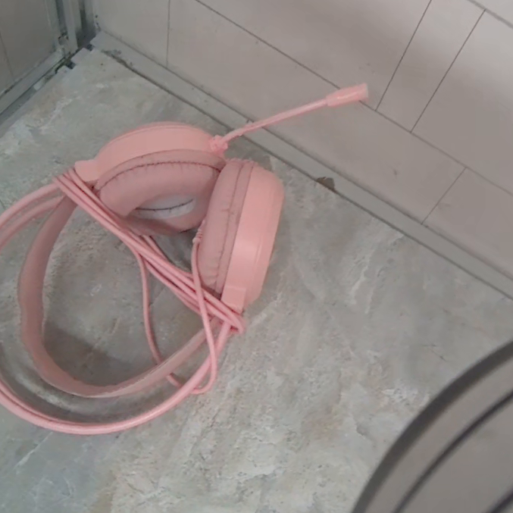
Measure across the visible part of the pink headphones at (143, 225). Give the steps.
Actual span ≈ 15.3 cm
Edges: (56, 179), (261, 287)
Apparent span = √((261 - 56)² + (287 - 179)²) = 232 px
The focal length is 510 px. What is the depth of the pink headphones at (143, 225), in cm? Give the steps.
Depth = focal length · actual span / apparent span = 510 · 15.3 / 232 = 33.6 cm
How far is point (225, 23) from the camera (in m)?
0.462
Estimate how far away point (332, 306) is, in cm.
45.0
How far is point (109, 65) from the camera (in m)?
0.484
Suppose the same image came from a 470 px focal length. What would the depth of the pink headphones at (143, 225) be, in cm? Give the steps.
Depth = focal length · actual span / apparent span = 470 · 15.3 / 232 = 31.0 cm
